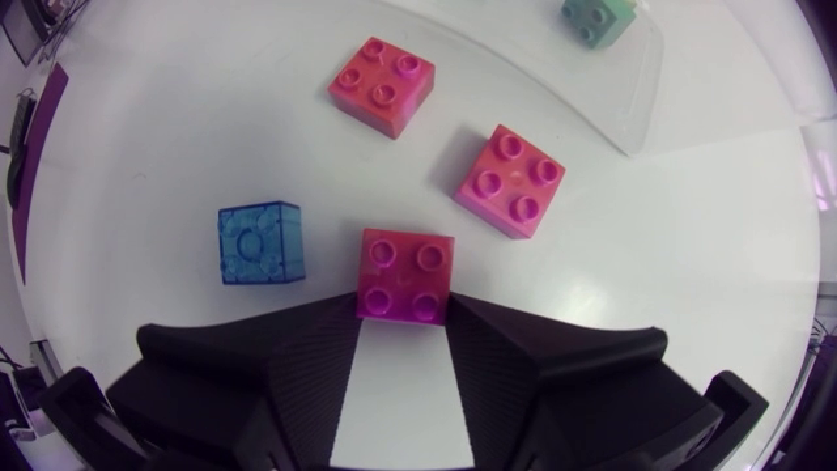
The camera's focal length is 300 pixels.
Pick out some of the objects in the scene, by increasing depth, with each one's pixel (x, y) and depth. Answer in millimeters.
pink toy brick: [403, 276]; 96 mm
green toy brick: [599, 24]; 100 mm
pink toy brick: [512, 183]; 101 mm
pink toy brick: [383, 85]; 102 mm
transparent blue toy brick: [260, 244]; 104 mm
clear plastic tray: [615, 88]; 122 mm

